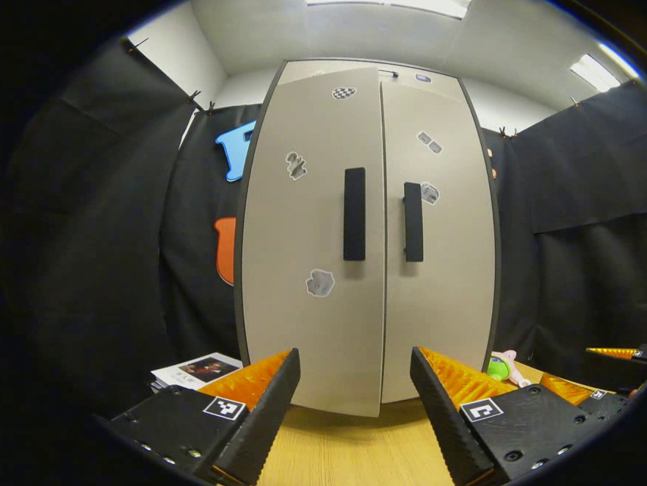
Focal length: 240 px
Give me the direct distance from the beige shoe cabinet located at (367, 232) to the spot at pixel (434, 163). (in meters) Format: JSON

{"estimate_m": 0.198}

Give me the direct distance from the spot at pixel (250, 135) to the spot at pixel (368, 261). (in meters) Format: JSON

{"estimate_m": 0.971}

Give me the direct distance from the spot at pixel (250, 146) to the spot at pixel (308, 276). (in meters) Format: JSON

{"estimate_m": 0.314}

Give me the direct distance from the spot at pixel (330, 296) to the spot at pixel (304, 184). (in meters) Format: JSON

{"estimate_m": 0.204}

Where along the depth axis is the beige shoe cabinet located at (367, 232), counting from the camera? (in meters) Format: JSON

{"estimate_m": 0.326}

